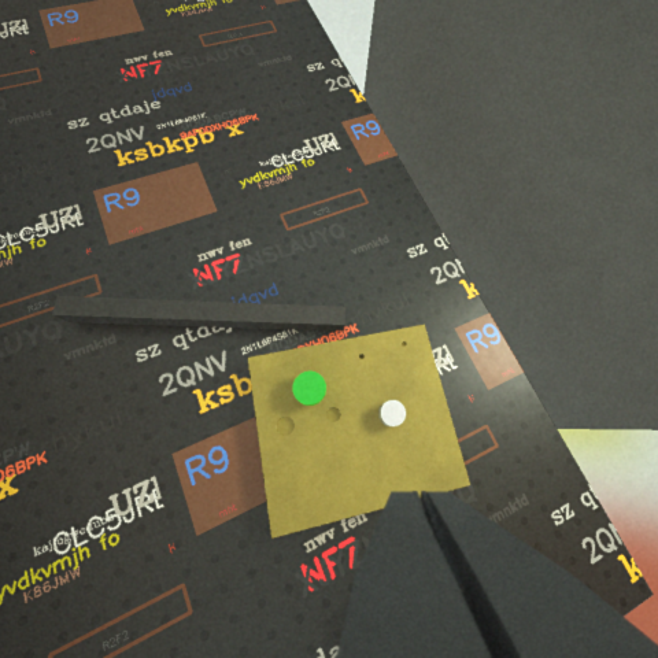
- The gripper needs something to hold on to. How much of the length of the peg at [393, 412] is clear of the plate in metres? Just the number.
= 0.015
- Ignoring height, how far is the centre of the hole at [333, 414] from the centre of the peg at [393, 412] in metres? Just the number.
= 0.049
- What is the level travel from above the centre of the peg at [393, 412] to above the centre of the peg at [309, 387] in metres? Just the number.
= 0.072
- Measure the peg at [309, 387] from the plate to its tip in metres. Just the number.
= 0.018
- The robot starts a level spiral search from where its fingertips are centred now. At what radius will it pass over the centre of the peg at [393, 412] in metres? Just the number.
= 0.041
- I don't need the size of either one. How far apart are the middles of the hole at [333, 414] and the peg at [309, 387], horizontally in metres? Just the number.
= 0.029
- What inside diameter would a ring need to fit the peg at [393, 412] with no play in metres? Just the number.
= 0.021
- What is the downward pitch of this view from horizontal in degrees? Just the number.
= 73
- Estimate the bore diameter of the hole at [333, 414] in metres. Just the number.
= 0.012
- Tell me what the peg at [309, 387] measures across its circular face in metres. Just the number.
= 0.027
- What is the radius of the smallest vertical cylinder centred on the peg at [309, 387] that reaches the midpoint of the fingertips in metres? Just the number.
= 0.067
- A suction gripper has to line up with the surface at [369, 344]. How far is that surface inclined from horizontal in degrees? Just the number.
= 0
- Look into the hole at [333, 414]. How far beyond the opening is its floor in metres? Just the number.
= 0.004
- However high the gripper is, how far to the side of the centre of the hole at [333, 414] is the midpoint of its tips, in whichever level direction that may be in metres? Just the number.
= 0.039
